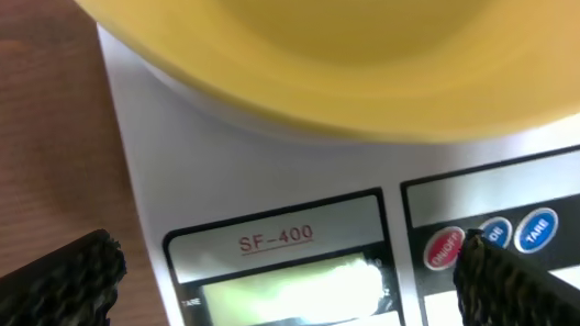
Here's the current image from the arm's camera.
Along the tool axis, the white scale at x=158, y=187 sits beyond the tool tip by 1.7 centimeters.
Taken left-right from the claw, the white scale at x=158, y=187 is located 3.9 centimeters to the left.
